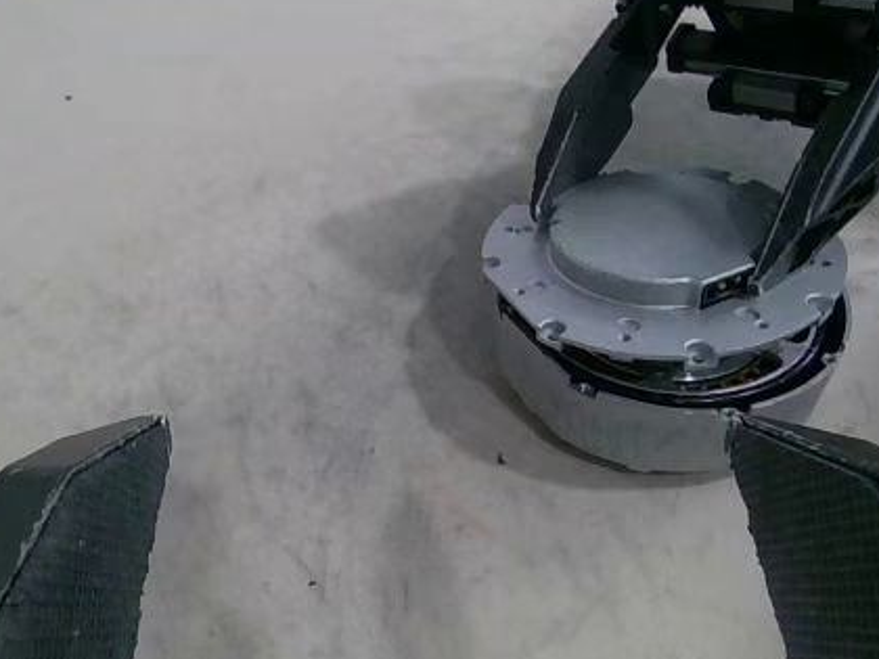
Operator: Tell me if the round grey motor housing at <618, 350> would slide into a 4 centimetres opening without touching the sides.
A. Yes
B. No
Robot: B
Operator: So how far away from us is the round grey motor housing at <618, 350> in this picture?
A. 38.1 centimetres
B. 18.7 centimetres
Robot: B
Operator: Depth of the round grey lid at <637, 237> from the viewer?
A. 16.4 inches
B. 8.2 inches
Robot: B
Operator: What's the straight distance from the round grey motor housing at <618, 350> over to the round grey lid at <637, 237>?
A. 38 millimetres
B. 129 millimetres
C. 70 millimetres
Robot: A
